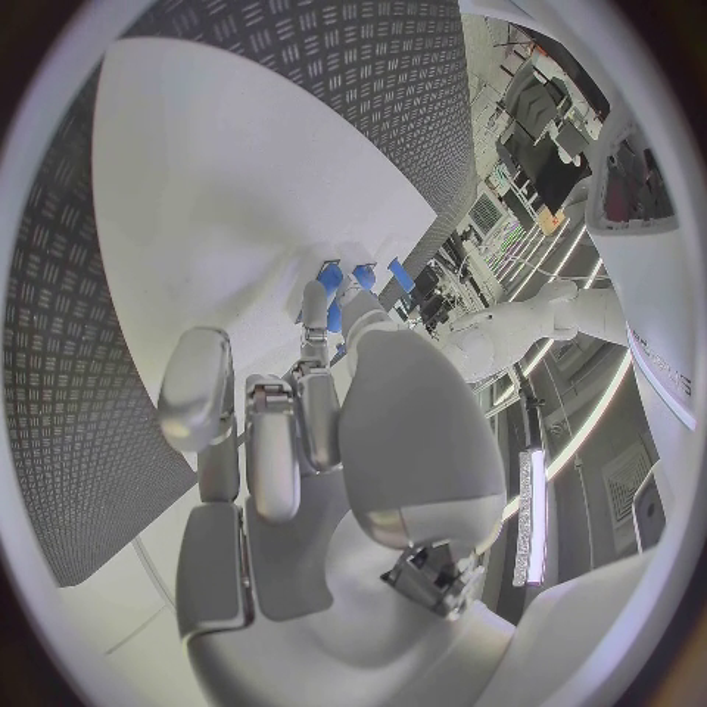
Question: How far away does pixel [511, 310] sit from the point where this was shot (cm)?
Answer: around 31.7cm

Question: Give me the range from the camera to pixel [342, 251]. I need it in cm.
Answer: around 15.5cm

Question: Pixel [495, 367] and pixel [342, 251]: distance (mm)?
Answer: around 347mm

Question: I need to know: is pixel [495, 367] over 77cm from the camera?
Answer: no

